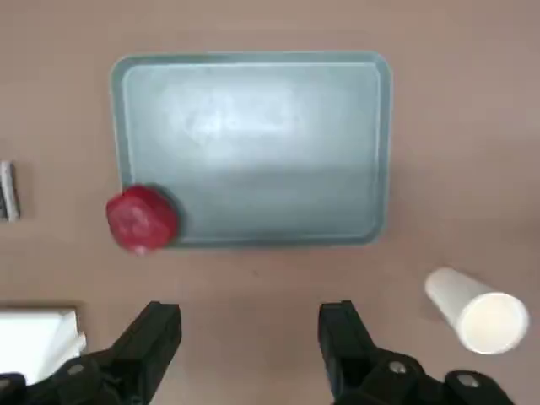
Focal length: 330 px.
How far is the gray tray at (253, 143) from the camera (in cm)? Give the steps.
Physical size ≈ 36.1 cm
Edge pixels: (117, 155), (389, 146)
Apparent size = √((389 − 117)² + (155 − 146)²) = 272 px
Distance = focal length × physical size / apparent size = 330 × 36.1 / 272 = 43.8 cm
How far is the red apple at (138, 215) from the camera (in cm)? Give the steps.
Physical size ≈ 8.1 cm
Edge pixels: (122, 191), (161, 248)
Apparent size = √((161 − 122)² + (248 − 191)²) = 69 px
Distance = focal length × physical size / apparent size = 330 × 8.1 / 69 = 38.7 cm
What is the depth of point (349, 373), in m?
0.097
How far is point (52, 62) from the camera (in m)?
0.401
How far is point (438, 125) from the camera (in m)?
0.433
